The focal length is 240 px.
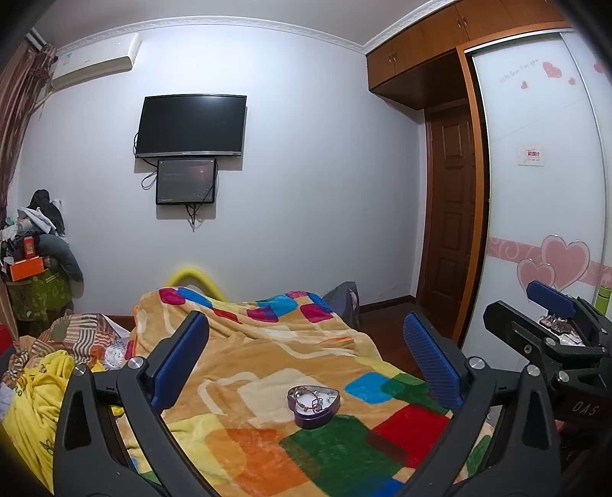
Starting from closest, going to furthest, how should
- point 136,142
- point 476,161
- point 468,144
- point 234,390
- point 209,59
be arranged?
point 234,390 → point 476,161 → point 136,142 → point 209,59 → point 468,144

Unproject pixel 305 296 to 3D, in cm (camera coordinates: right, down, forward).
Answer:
(-0.3, 21.7, 100.5)

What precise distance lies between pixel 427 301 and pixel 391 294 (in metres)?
0.38

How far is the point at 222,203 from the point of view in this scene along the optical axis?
1469mm

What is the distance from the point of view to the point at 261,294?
5.499ft

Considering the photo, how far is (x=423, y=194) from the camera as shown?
2.08 metres

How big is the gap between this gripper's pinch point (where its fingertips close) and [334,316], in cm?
83.6

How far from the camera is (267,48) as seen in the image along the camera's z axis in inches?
52.88

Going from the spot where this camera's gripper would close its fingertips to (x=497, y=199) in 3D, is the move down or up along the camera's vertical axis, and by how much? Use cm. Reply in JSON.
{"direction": "up", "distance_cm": 27.9}

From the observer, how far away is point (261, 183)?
1.54m

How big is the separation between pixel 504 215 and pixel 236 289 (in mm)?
1732

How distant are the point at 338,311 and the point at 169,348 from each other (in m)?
1.62

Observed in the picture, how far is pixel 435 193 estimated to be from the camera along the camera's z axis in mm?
1946

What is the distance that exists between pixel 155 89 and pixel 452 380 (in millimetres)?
1914

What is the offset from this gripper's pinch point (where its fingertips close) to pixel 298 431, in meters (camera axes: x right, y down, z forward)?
(-0.014, 0.287, 0.186)

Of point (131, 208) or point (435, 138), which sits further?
point (435, 138)

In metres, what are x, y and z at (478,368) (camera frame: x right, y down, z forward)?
(0.067, 0.047, 0.064)

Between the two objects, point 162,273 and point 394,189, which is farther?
point 394,189

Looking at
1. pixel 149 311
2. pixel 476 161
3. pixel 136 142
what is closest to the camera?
pixel 149 311

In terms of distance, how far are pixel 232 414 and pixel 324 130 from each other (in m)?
1.79

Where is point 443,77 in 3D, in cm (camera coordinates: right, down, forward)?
(103.7, -128.3, 120.8)

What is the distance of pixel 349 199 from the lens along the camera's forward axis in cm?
182.1

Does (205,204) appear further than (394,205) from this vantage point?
No

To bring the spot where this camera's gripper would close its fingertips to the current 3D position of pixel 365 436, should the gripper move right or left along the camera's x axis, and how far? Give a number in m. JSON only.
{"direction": "right", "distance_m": 0.100}

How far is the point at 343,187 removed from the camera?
1787 millimetres

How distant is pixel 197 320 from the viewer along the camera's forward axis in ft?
0.34

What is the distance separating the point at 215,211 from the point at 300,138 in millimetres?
796
